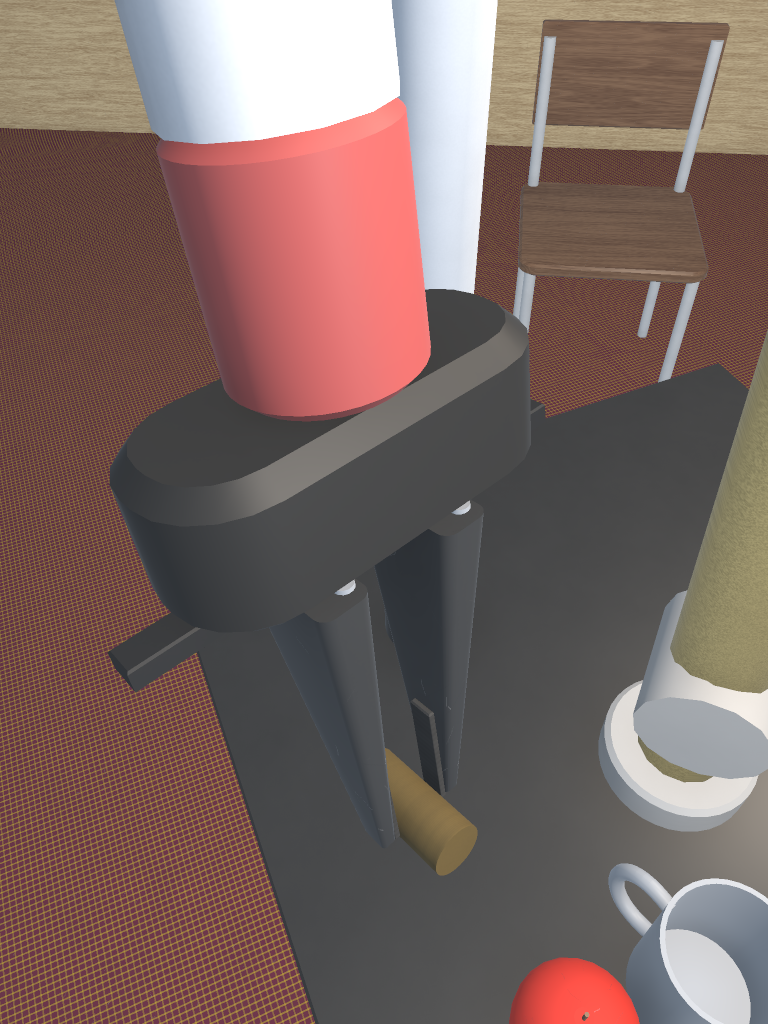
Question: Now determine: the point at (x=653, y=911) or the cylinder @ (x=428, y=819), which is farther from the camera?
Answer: The point at (x=653, y=911)

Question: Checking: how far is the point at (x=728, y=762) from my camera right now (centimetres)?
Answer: 51.7 centimetres

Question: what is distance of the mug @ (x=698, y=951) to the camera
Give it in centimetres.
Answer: 53.8 centimetres

